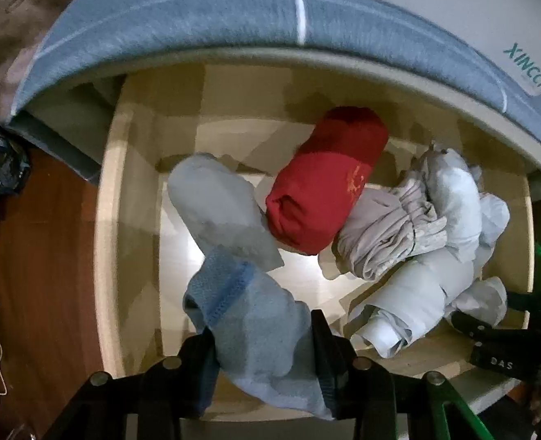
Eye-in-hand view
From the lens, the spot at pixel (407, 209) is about 185mm away.
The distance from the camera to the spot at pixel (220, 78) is 221mm.
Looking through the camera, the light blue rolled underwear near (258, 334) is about 94mm away.
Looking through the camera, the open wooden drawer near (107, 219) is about 122mm away.
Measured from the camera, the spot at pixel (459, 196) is 164mm away.
